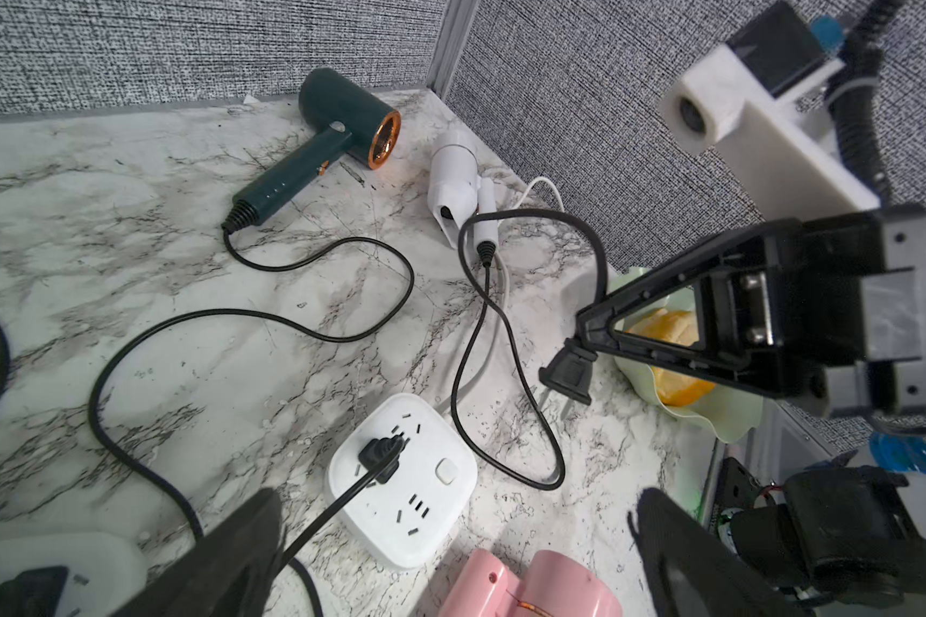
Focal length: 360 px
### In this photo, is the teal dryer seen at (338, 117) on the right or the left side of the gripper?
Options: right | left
left

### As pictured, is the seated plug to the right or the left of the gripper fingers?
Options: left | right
left

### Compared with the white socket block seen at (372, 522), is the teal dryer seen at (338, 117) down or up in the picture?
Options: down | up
up

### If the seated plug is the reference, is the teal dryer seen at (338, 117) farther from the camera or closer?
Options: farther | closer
farther

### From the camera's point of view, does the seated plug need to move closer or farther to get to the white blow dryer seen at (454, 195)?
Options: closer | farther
farther

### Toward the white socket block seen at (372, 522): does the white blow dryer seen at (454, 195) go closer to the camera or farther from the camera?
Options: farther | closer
closer

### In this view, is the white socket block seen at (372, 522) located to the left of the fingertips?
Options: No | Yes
Yes

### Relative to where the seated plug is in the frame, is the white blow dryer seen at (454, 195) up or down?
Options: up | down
up

